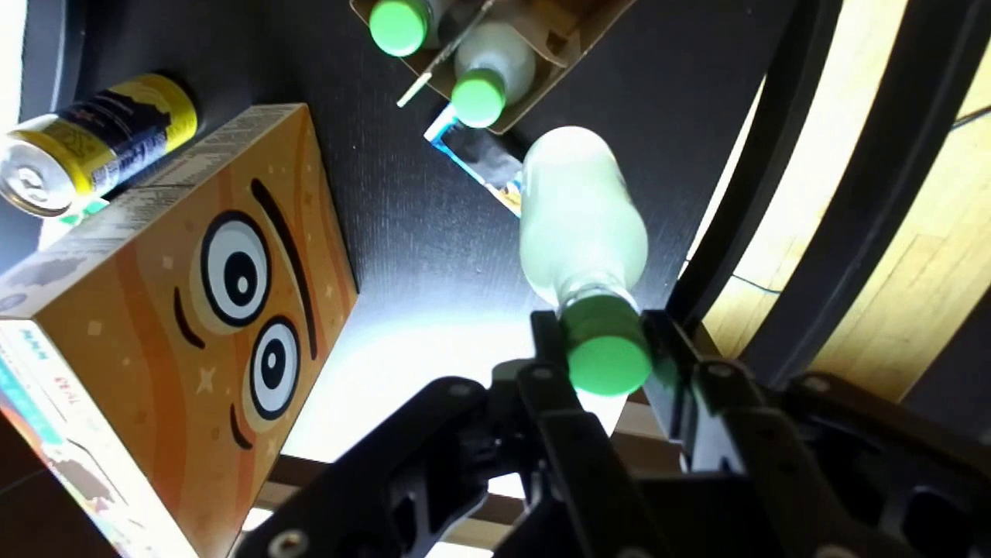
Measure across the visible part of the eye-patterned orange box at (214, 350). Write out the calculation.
Real size ≈ 19.4 cm
Edges: (114, 201), (280, 447)
Size in the image = √((280 − 114)² + (447 − 201)²) = 297 px
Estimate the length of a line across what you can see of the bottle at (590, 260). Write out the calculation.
Real size ≈ 4.3 cm
Edges: (521, 263), (646, 259)
Size in the image = √((646 − 521)² + (263 − 259)²) = 125 px
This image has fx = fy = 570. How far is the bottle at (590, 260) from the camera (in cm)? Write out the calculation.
Distance from the camera = focal length × real size / size in the image = 570 × 4.3 / 125 = 19.6 cm
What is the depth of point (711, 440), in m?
0.113
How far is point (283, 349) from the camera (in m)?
0.410
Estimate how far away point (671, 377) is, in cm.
14.4
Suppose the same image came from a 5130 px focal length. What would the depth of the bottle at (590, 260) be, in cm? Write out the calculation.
Distance from the camera = focal length × real size / size in the image = 5130 × 4.3 / 125 = 176.5 cm
